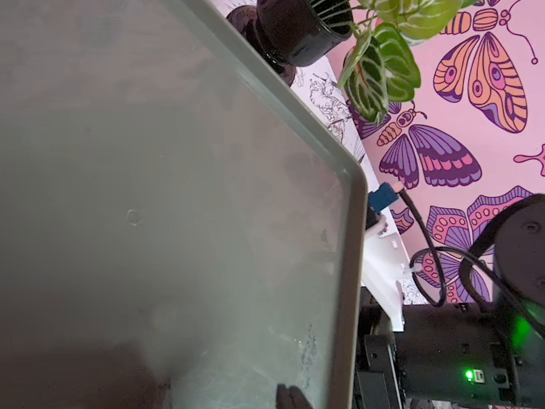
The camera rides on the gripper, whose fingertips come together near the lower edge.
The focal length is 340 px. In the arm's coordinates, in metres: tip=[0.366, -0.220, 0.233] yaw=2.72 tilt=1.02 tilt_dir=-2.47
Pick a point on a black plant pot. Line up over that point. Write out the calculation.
Black plant pot: at (286, 30)
Going straight down, the gripper lands at: (198, 398)
Error right in the image ≈ 0.126 m
Error up in the image ≈ 0.289 m
Image right, in the arm's axes = (cos(yaw), sin(yaw)) = (cos(2.72), sin(2.72)) = (-0.912, 0.409)
Image up, in the arm's axes = (-sin(yaw), cos(yaw)) = (-0.409, -0.912)
Move = error right × image right + error up × image up = 0.126 × (-0.912, 0.409) + 0.289 × (-0.409, -0.912) = (-0.233, -0.212) m
Goal = tip + move = (0.366, -0.220) + (-0.233, -0.212) = (0.133, -0.432) m
Length of the move = √((-0.233)² + (-0.212)²) = 0.315 m
Lined up already (within 0.02 m)? 0.315 ≥ 0.02, so no
